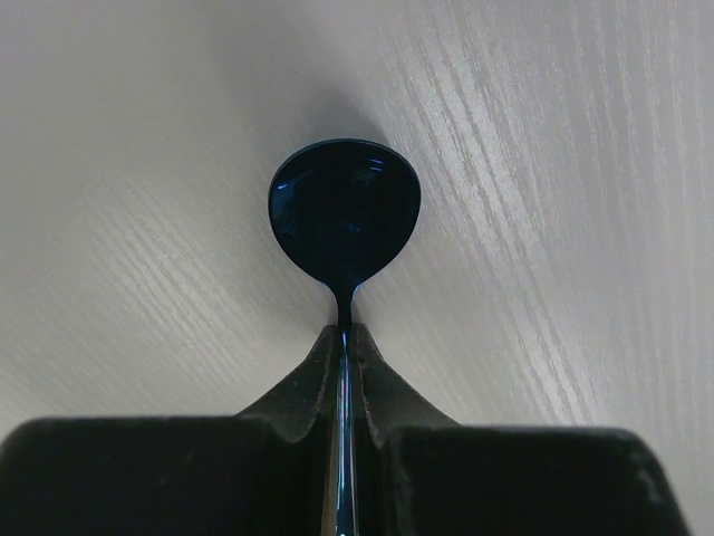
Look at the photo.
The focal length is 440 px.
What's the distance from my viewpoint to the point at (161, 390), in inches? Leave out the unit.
6.3
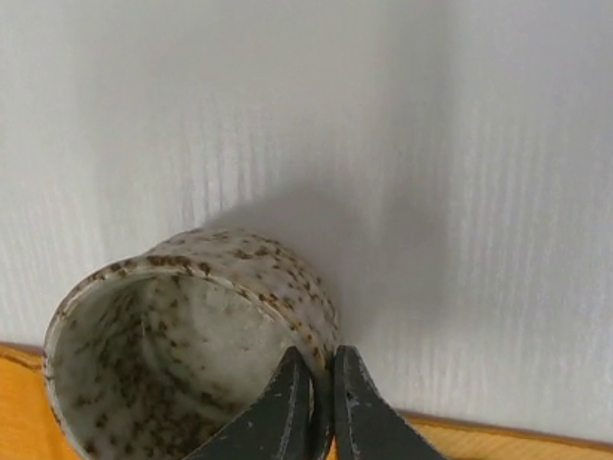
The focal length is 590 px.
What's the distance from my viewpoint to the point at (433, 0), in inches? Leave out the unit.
5.4
